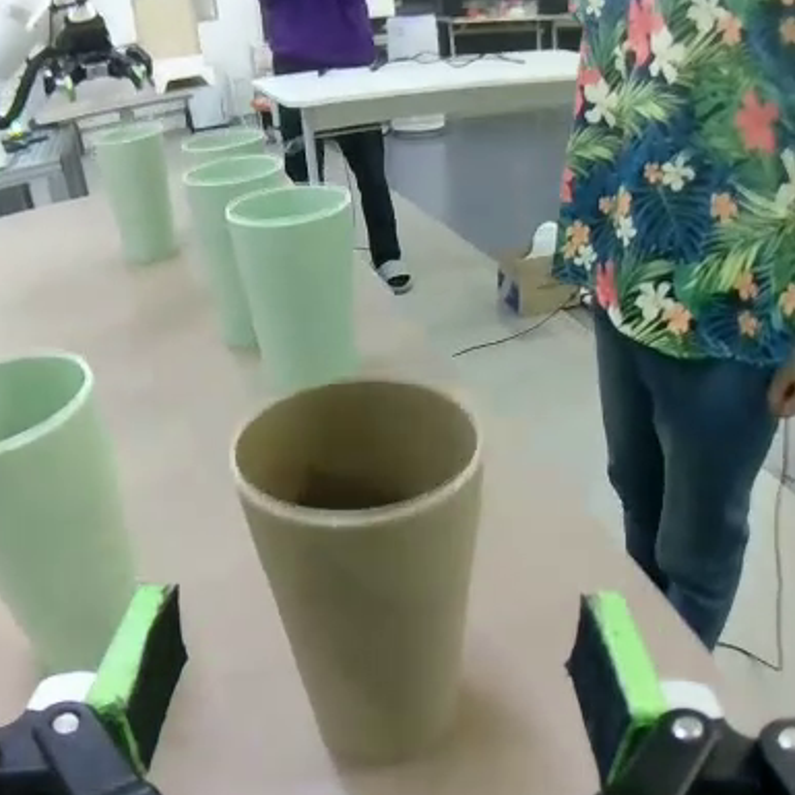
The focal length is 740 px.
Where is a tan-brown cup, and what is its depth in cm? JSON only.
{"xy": [358, 473], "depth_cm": 29.5}
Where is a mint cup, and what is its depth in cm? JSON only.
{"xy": [32, 486], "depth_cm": 28.0}
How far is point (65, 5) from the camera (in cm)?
90.6
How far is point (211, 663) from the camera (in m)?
0.364
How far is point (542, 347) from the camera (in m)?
2.411
